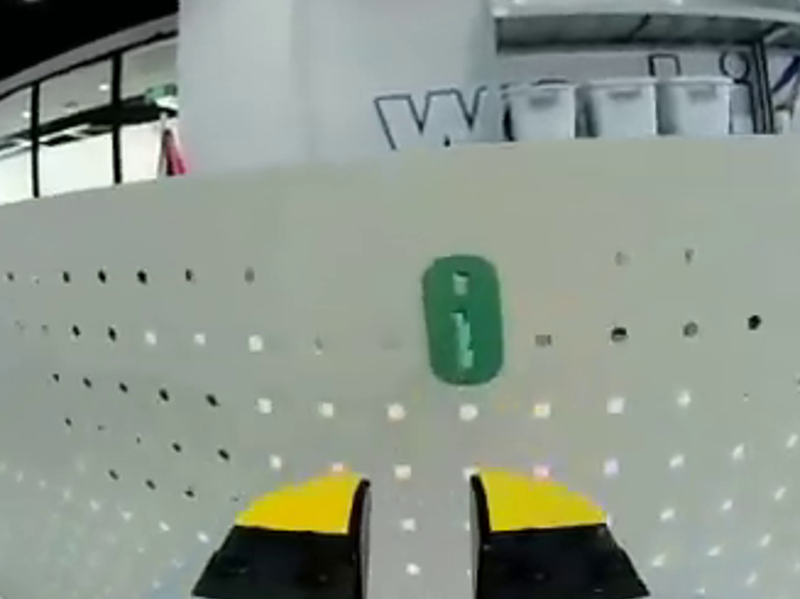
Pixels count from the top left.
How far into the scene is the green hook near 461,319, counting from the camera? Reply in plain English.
The depth of the green hook near 461,319 is 17.0 centimetres.
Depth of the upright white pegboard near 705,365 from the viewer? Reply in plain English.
The upright white pegboard near 705,365 has a depth from the camera of 15.7 centimetres.
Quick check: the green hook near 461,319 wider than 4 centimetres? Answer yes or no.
no
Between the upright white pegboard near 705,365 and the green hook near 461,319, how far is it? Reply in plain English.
A straight line from the green hook near 461,319 to the upright white pegboard near 705,365 would be 8.9 centimetres long.
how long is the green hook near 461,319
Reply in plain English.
Along its longest axis, the green hook near 461,319 measures 4.5 centimetres.
